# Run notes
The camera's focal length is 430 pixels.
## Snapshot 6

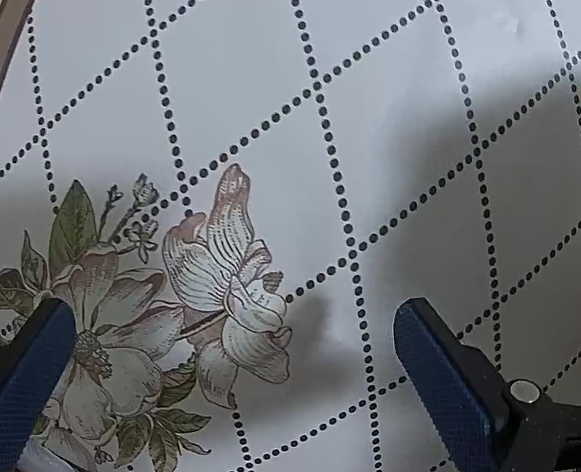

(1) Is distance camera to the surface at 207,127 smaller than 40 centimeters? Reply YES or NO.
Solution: YES.
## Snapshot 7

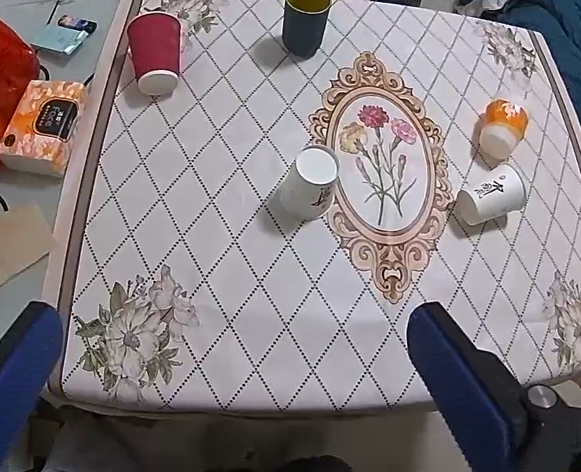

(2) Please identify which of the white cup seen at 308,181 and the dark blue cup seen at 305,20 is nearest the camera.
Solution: white cup
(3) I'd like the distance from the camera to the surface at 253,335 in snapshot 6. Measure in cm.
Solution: 17
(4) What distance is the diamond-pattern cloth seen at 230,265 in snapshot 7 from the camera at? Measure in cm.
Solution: 53
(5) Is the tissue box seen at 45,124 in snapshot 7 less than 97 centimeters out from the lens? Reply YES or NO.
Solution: YES.
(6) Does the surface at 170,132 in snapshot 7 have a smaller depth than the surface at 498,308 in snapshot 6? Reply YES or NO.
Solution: NO.
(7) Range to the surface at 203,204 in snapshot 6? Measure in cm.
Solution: 16
